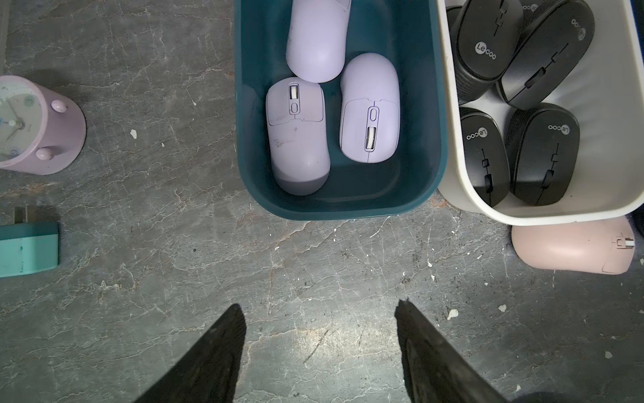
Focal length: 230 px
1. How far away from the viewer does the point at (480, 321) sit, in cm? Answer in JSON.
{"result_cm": 22.9}
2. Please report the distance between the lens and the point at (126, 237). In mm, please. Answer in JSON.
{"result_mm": 235}
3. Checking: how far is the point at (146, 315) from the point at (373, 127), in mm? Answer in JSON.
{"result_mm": 285}
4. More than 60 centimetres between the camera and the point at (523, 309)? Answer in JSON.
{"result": false}
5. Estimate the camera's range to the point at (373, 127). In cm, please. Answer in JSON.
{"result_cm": 21.0}
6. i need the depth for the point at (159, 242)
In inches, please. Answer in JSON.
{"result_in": 9.2}
